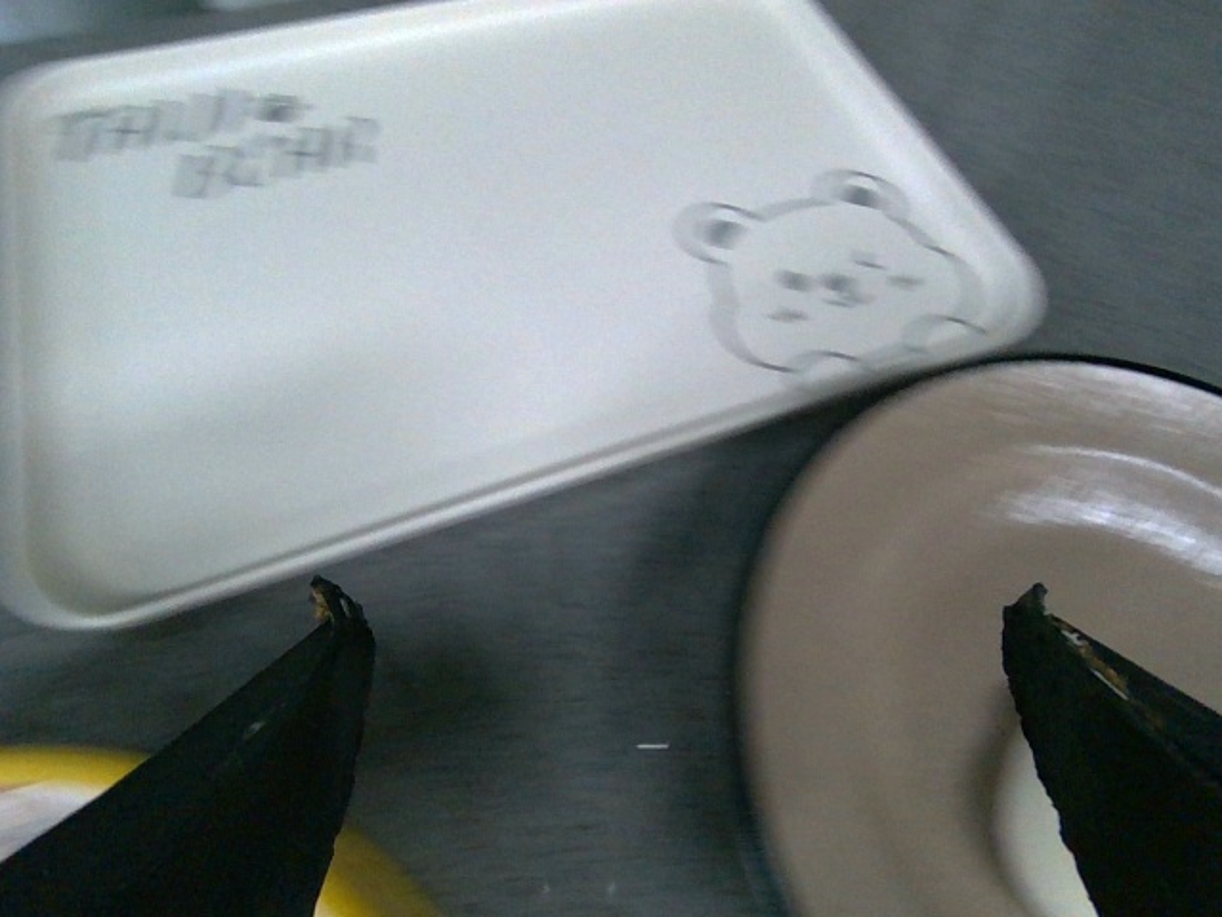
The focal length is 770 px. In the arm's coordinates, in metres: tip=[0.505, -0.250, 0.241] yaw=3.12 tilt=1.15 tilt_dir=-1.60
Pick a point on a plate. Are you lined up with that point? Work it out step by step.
Plate: pixel (999, 478)
Where the gripper would land if it went straight down: (615, 829)
Offset right in the image: about 0.119 m
Offset up in the image: about 0.097 m
Image right, in the arm's axes = (cos(yaw), sin(yaw)) = (cos(3.12), sin(3.12)) = (-1.000, 0.022)
Image up, in the arm's axes = (-sin(yaw), cos(yaw)) = (-0.022, -1.000)
Move = offset right * image right + offset up * image up = 0.119 * (-1.000, 0.022) + 0.097 * (-0.022, -1.000) = (-0.121, -0.094) m
Target = tip + move = (0.505, -0.250) + (-0.121, -0.094) = (0.384, -0.344) m
Distance to move = sqrt((-0.121)^2 + (-0.094)^2) = 0.153 m
Lined up (within 0.02 m)? 0.153 >= 0.02, so no
